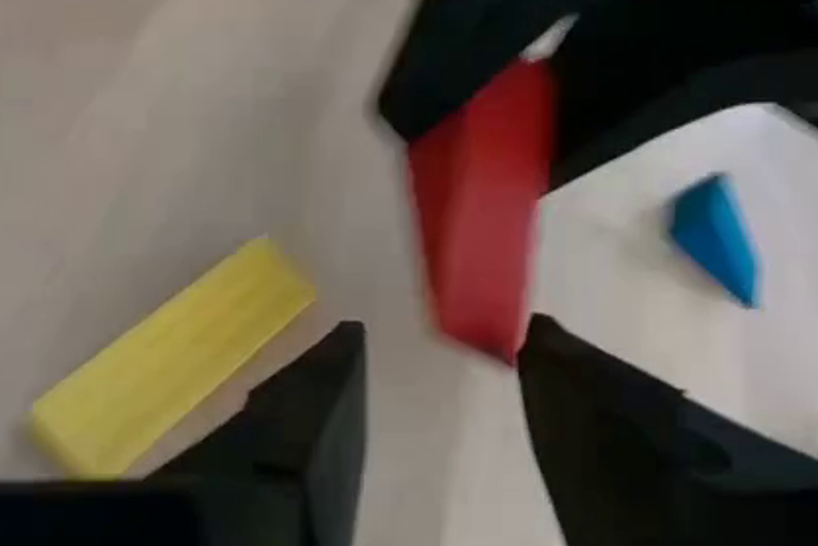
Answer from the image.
- Under the convention that brightness falls off with distance from the lens in a depth image, which object shows up more dimly, the red block at column 480, row 161 or the blue block at column 711, row 231?
- the blue block
- If motion from the blue block at column 711, row 231's position to the yellow block at column 118, row 404's position continued one more equal step, would it end up to the right or left of the yellow block at column 118, row 404?
- left
- To make space for a caption beside the red block at column 480, row 161, away from the yellow block at column 118, row 404, should the image be padded on the left or right edge?
- right
- When handing tools across in bottom-to-top image order, which of the blue block at column 711, row 231 or the yellow block at column 118, row 404 passes over first?
- the yellow block
- Sliding the blue block at column 711, row 231 straight sideways out of the frame, which way is the shorter trip, right or left?
- right
- Moving straight from the camera at a steady speed, which of the blue block at column 711, row 231 or the yellow block at column 118, row 404 would be reached later?
- the blue block
